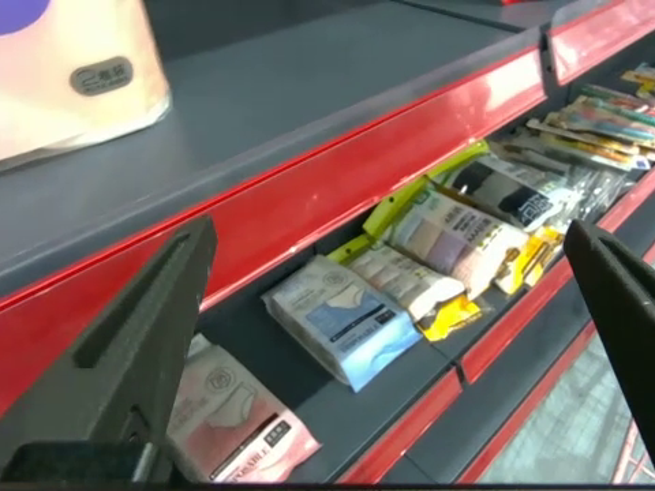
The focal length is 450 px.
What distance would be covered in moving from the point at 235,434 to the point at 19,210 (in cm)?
38.4

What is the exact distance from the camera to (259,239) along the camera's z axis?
205mm

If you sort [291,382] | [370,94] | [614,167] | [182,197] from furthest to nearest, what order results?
[614,167] → [291,382] → [370,94] → [182,197]

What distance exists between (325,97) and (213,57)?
0.112 m

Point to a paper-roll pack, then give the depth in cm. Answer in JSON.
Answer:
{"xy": [18, 81], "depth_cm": 19.1}

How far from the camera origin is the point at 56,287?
164 mm

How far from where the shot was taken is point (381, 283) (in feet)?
2.148

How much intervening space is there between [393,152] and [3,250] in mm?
176

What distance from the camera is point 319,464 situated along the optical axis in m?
0.499

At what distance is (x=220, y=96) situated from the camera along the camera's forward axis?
0.253 m

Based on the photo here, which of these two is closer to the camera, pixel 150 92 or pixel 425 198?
pixel 150 92

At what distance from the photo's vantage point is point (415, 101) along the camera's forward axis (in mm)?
244

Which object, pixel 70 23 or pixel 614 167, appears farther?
pixel 614 167

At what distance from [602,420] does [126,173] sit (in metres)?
1.178

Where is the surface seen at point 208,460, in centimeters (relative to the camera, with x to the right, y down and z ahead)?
(-12.6, 22.8, 47.9)

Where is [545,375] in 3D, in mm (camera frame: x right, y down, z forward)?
(478, 287, 949)

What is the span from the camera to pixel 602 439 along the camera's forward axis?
976mm

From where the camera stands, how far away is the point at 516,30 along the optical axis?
302 millimetres
